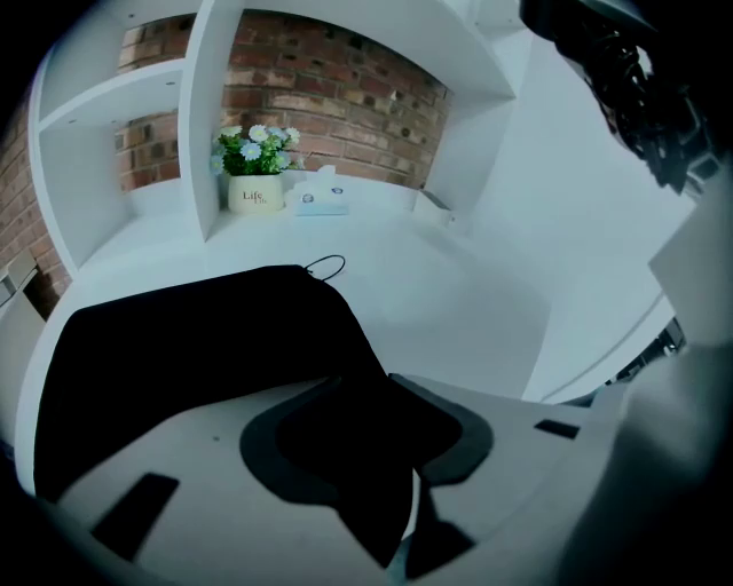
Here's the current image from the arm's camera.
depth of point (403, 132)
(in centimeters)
49.1 cm

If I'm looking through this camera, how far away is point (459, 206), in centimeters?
53.4 cm

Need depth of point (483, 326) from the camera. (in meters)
0.210 m

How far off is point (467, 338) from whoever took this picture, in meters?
0.188 m

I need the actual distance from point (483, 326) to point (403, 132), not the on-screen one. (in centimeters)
68.9 cm

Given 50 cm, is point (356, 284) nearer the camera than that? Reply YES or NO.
YES

